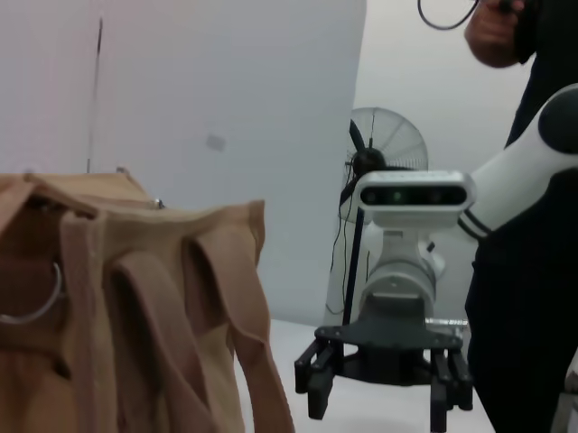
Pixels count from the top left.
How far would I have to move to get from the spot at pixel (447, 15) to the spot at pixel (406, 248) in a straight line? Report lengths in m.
1.948 metres
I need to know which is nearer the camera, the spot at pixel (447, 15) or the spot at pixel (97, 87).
the spot at pixel (97, 87)
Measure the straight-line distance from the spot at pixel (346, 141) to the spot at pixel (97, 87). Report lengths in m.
0.401 metres
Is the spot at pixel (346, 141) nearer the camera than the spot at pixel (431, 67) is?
yes
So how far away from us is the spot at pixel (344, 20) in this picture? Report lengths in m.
0.806 metres
